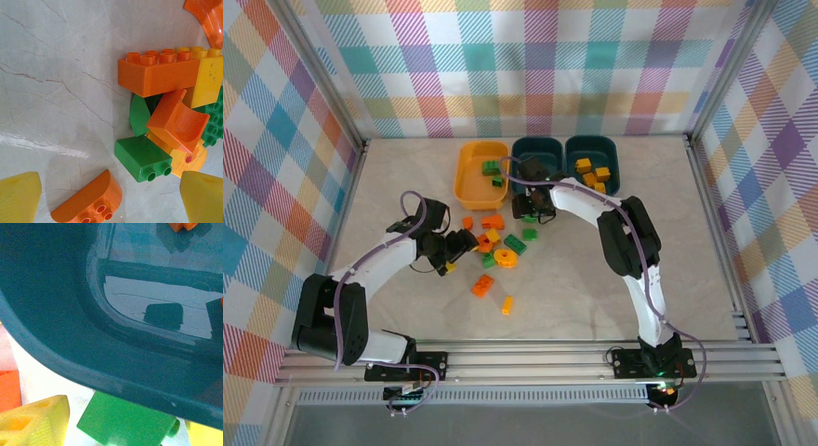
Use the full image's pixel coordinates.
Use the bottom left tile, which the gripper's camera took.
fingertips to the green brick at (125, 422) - 0.009 meters
